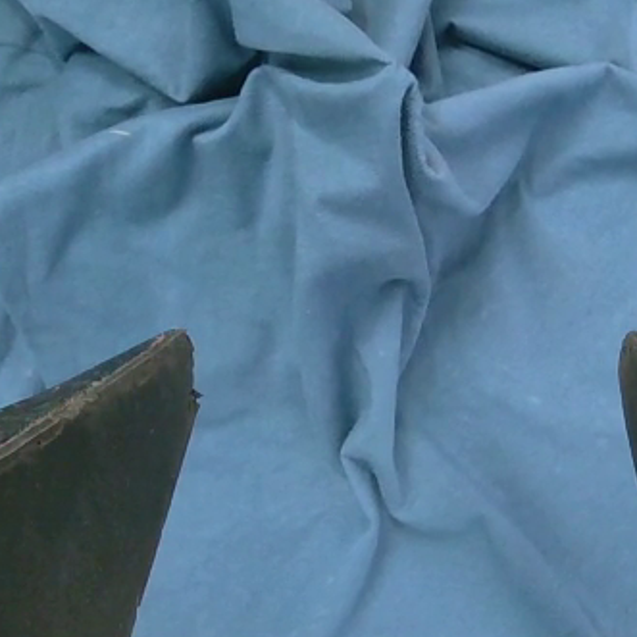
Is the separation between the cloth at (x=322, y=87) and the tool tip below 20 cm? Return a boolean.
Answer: True
